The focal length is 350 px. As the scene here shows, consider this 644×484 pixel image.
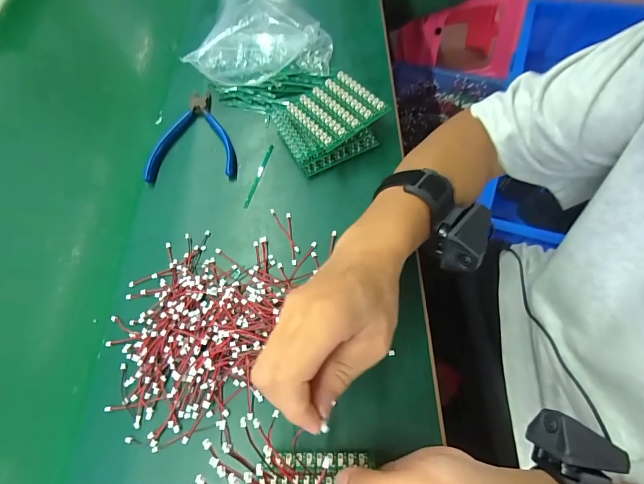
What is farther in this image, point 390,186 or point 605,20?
point 605,20

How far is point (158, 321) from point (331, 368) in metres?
0.19

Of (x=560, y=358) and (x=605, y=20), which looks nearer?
(x=560, y=358)

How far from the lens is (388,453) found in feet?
0.86

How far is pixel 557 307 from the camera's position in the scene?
368 mm

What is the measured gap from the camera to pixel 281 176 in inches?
15.03

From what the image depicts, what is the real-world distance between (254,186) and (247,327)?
0.511 feet

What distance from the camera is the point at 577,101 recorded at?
269 mm

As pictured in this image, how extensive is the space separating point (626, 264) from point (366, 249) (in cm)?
23.0

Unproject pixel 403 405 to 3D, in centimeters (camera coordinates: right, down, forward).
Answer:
(6.5, 13.1, 27.8)

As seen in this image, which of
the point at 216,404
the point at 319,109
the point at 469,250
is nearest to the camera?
the point at 469,250

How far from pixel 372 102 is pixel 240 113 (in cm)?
17.2

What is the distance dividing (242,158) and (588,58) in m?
0.33

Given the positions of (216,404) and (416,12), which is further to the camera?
(416,12)

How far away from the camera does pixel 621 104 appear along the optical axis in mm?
251

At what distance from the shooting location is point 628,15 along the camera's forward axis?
840 millimetres

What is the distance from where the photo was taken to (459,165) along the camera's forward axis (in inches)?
13.57

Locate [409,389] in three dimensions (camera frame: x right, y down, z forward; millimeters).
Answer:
(72, 121, 284)

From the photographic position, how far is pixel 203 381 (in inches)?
11.60

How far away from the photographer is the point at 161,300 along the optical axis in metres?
0.33

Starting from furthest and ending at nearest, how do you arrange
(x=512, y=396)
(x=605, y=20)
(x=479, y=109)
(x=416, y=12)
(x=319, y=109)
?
1. (x=416, y=12)
2. (x=605, y=20)
3. (x=512, y=396)
4. (x=319, y=109)
5. (x=479, y=109)

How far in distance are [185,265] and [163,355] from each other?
8.7 cm

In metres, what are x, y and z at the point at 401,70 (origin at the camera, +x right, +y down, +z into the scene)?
(0.225, -0.485, 0.981)
